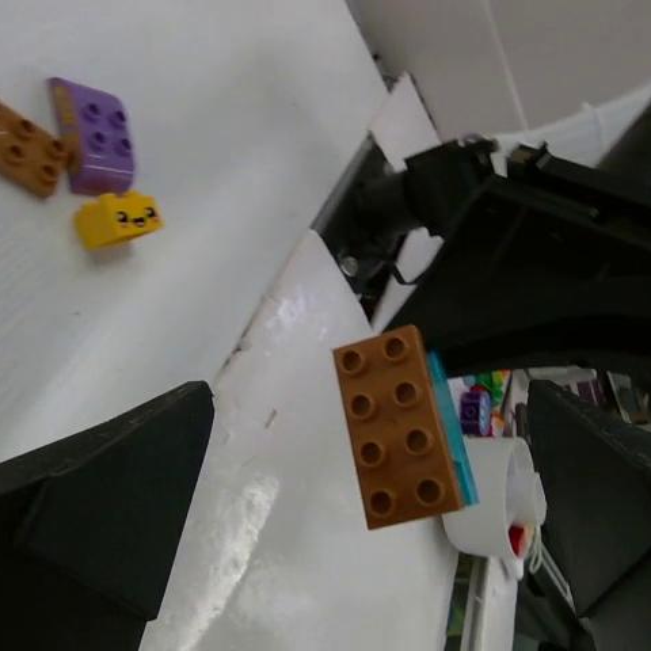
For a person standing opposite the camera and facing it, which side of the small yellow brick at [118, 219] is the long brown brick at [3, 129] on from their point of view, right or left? right
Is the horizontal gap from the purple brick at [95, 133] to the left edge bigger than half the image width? no
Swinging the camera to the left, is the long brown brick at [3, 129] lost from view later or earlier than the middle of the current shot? later
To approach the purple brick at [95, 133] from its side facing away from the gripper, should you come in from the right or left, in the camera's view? left
